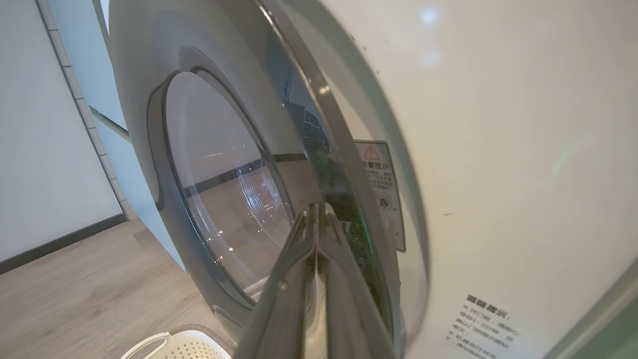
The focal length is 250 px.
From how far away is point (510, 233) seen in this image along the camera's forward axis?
9.9cm

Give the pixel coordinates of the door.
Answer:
[225, 174]

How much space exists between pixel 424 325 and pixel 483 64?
14.4 centimetres

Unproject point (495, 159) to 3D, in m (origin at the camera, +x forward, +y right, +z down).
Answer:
(0.091, 0.068, -0.008)

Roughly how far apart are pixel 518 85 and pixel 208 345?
60.4cm

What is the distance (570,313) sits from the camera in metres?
0.096

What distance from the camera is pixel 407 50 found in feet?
0.304

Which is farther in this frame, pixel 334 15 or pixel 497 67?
pixel 334 15

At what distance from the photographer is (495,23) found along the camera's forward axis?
0.239ft

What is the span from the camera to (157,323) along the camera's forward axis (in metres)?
0.632

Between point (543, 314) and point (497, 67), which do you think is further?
point (543, 314)

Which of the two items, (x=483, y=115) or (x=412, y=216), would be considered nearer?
(x=483, y=115)

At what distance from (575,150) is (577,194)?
1.6 cm

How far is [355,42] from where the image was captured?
10.4cm

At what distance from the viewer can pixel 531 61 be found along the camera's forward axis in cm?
7.2

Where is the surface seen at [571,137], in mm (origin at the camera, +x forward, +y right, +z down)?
(75, 82, -13)

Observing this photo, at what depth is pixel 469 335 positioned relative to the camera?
0.428 ft

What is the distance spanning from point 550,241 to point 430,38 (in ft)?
0.295
